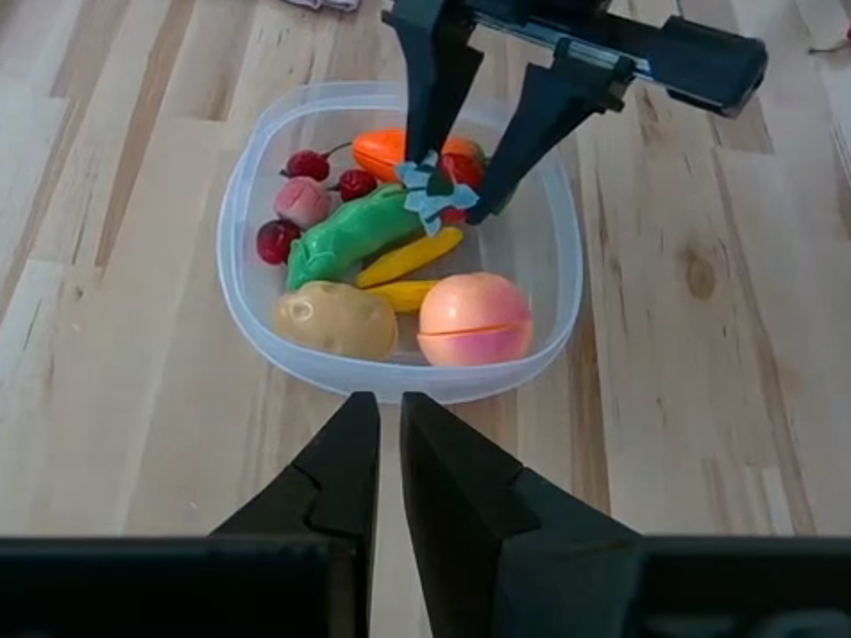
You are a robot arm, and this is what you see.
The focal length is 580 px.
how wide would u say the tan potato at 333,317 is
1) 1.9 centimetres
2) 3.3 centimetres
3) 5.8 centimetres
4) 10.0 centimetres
2)
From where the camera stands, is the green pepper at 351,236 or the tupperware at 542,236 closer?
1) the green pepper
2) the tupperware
1)
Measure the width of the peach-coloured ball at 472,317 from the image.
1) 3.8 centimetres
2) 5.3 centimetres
2)
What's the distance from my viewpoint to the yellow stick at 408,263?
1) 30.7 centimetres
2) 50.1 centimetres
1)
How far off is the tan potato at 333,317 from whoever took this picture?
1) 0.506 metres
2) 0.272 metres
2)
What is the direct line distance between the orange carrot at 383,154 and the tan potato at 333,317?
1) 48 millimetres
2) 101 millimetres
2)
